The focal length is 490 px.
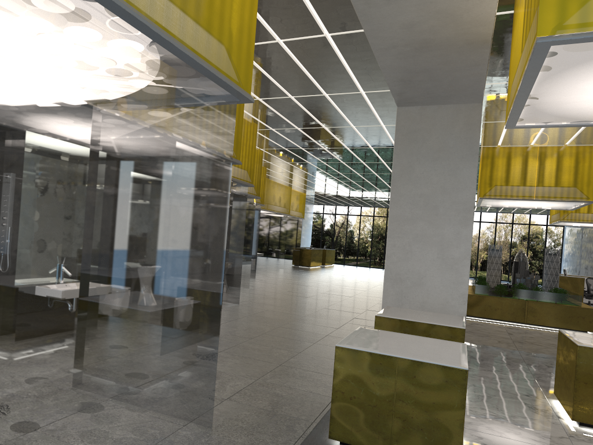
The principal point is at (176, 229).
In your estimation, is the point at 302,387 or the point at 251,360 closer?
the point at 302,387

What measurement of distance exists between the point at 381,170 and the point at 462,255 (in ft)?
47.9

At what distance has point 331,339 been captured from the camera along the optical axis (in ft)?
37.9

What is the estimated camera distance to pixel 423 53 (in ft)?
25.5

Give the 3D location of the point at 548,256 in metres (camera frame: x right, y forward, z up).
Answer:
(13.68, 18.17, -0.99)

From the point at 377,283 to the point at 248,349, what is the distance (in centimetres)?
2198

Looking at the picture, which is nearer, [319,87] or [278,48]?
[278,48]

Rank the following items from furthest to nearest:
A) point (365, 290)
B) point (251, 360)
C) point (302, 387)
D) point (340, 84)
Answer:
point (365, 290) > point (340, 84) > point (251, 360) > point (302, 387)

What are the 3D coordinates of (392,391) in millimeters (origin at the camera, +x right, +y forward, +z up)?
(2279, 5218, -1709)

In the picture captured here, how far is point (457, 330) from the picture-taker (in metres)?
7.53

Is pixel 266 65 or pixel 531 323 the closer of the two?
pixel 266 65

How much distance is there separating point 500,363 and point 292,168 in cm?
1634

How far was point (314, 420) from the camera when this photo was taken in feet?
20.7

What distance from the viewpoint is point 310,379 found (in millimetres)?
8128

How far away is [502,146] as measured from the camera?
16.5 metres

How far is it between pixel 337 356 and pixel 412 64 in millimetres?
5457

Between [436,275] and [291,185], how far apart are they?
23.9 metres

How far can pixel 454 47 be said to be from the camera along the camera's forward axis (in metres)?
7.47

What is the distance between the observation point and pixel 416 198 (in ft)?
34.9

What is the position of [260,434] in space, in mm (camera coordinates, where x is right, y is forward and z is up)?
(973, 5743, -2372)

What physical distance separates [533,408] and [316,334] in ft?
16.4

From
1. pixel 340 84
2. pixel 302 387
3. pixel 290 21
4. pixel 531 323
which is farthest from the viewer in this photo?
pixel 531 323

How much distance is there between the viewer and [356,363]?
5411 millimetres
